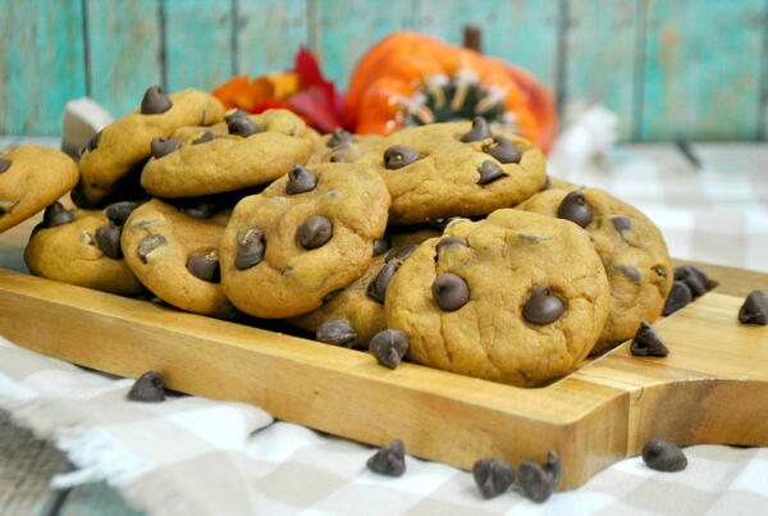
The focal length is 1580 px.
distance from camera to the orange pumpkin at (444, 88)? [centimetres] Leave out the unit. 70.8
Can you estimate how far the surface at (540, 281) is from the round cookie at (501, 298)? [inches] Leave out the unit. 0.5
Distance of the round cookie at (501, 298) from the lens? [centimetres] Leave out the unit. 43.5
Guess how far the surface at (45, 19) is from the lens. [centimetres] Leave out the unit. 66.1
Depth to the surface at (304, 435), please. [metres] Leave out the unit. 0.437
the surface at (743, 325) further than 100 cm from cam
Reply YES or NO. NO
